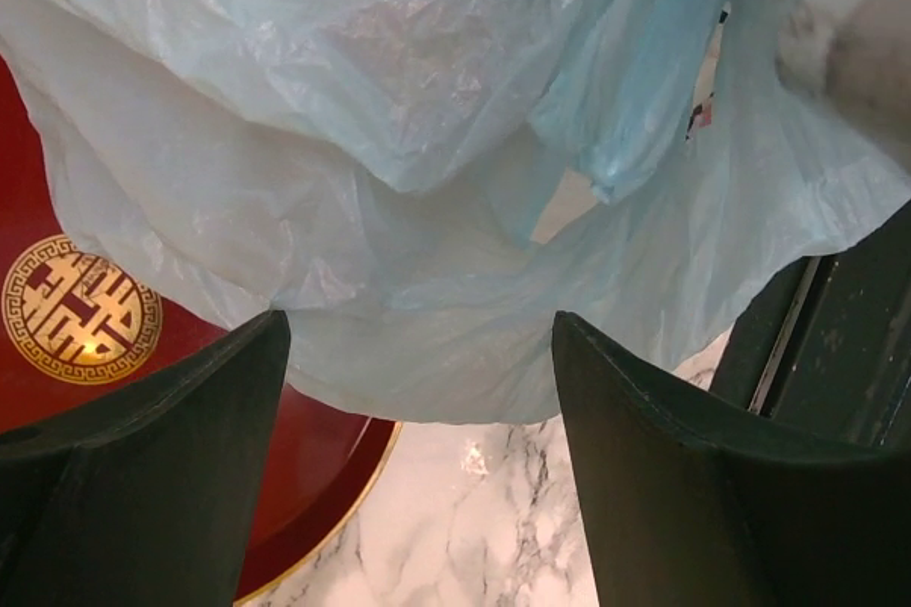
Going by the photo, to move the red plate at (56, 327) to where the bag at (229, 176) is, would you go right or left?
right

The red plate at (56, 327) stays put while the bag at (229, 176) is moved to it. Is that move closer to the camera or farther from the camera?
farther

To get the red plate at (56, 327) to the bag at (229, 176), which way does it have to go in the frame: down or up?
up

